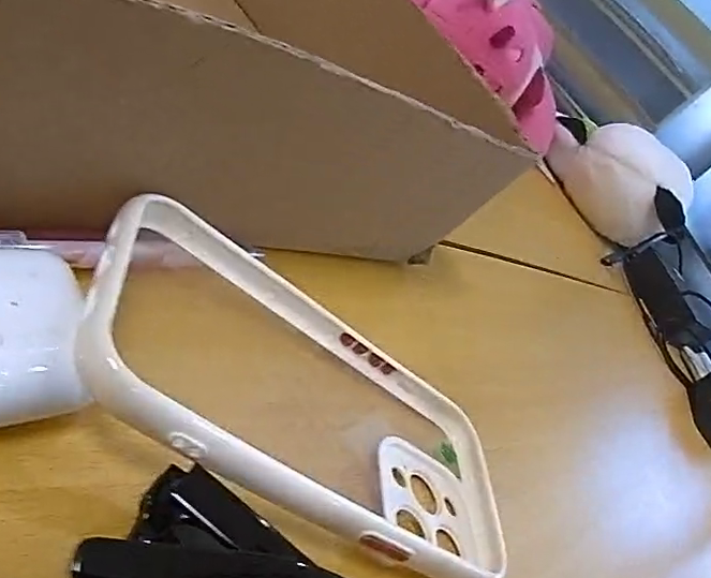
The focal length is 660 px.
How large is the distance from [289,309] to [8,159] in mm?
105

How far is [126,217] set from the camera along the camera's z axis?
162 millimetres

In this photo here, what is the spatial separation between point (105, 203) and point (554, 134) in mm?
609

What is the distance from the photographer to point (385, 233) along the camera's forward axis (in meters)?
0.263

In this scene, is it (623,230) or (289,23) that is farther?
(623,230)

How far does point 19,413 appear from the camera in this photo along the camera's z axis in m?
0.121

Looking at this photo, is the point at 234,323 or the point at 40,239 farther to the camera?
the point at 234,323

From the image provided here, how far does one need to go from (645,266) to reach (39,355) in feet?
2.203

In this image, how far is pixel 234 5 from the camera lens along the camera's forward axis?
39.2 centimetres

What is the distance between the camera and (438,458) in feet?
0.757

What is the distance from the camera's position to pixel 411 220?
0.260 metres

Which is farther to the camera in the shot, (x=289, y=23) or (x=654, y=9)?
(x=654, y=9)

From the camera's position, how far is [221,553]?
5.07 inches

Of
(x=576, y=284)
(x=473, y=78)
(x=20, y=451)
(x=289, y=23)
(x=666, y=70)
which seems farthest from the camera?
(x=666, y=70)

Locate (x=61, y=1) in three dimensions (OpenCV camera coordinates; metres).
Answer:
(-0.049, -0.054, 0.101)

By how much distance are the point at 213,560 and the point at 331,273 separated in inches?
5.77

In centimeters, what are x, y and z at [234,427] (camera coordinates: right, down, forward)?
(-3.3, 3.8, 17.4)

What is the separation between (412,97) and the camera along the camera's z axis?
317 mm

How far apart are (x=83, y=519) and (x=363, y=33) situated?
289mm

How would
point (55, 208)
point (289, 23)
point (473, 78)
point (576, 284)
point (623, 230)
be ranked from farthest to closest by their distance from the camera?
1. point (623, 230)
2. point (576, 284)
3. point (289, 23)
4. point (473, 78)
5. point (55, 208)

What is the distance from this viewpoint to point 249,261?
0.645ft

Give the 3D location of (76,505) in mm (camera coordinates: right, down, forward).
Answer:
(-61, 46, 128)

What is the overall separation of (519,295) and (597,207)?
343 millimetres
